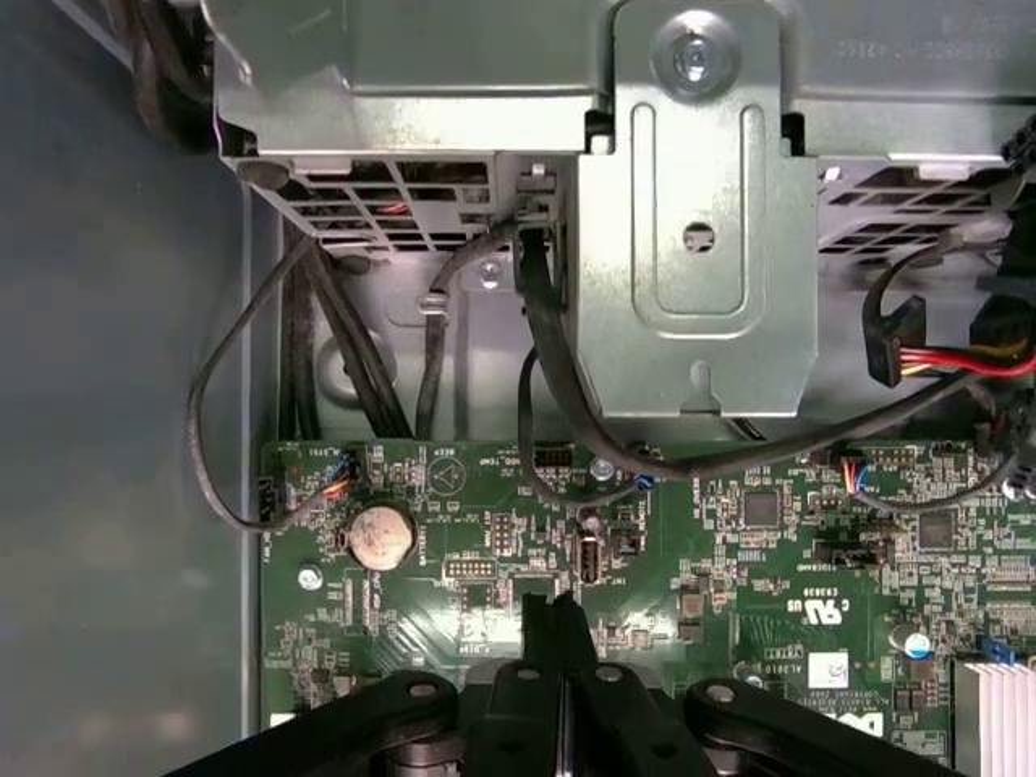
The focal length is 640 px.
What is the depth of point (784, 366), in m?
0.128
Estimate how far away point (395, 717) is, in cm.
10.2
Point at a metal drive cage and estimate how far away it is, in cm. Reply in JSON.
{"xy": [695, 209], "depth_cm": 12.8}
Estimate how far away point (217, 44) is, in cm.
12.3
